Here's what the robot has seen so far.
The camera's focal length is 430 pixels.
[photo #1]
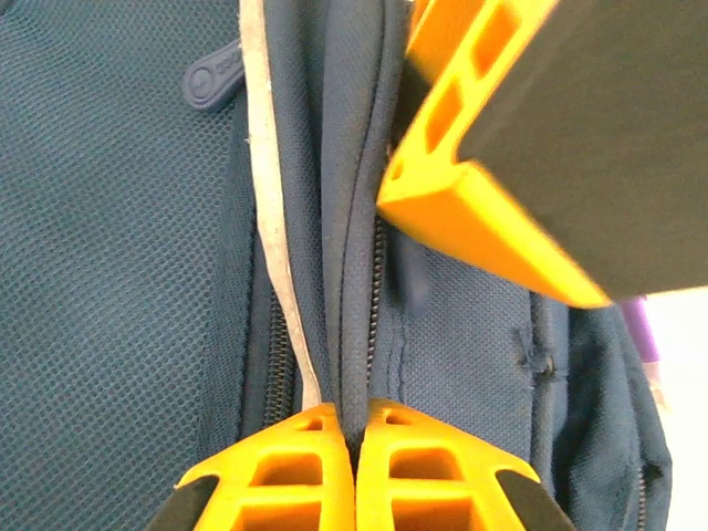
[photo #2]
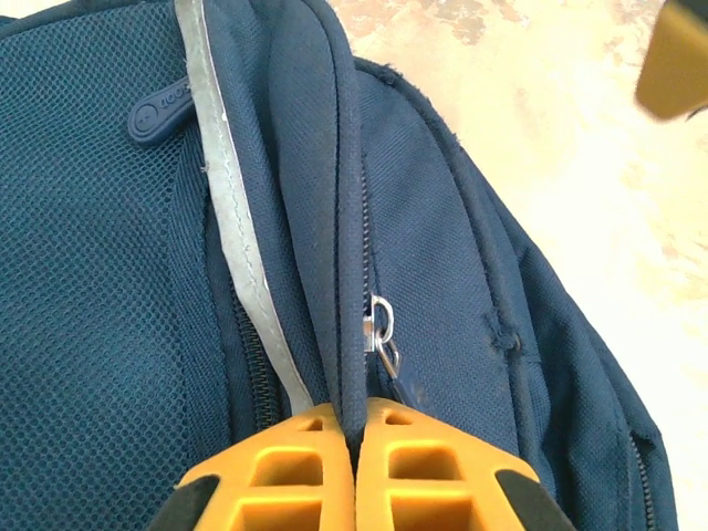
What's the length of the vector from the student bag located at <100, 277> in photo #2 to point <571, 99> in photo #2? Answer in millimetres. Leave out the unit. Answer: 318
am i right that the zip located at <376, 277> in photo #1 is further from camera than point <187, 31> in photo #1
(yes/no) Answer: No.
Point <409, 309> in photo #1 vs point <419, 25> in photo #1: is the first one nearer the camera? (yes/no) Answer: No.
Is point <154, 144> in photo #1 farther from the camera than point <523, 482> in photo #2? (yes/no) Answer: Yes.
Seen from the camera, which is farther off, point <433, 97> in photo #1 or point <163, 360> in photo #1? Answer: point <163, 360> in photo #1
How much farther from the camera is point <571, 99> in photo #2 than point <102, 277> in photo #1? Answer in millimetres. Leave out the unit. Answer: 195
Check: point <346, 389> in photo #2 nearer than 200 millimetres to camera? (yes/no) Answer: Yes.
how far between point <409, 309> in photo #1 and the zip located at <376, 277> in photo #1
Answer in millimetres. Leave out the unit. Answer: 27
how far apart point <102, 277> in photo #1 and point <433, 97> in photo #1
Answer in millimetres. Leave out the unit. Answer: 93
